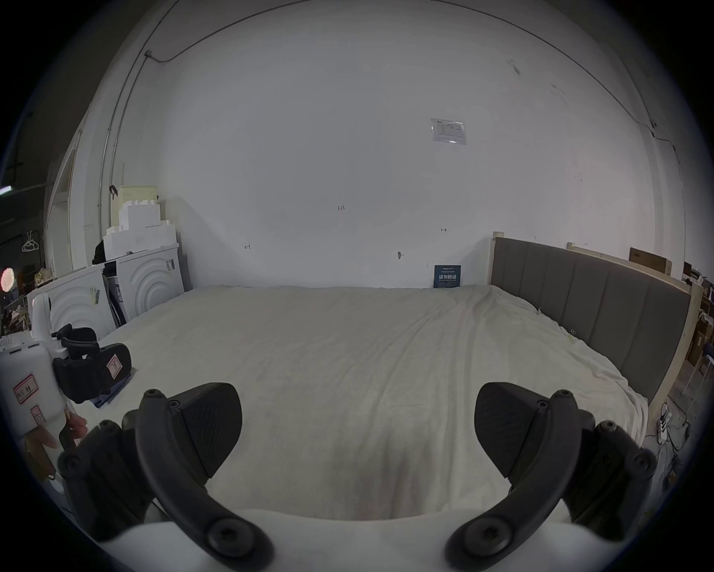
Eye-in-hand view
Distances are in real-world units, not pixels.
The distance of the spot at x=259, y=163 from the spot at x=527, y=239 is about 187.5 centimeters.
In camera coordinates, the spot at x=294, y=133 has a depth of 105.9 centimeters.
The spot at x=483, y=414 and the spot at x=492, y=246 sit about 132.9 centimeters from each other.
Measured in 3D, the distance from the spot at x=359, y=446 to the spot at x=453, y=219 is 123.7 centimeters.
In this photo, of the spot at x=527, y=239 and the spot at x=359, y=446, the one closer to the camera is the spot at x=359, y=446.
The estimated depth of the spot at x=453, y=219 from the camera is 115.6 centimeters.
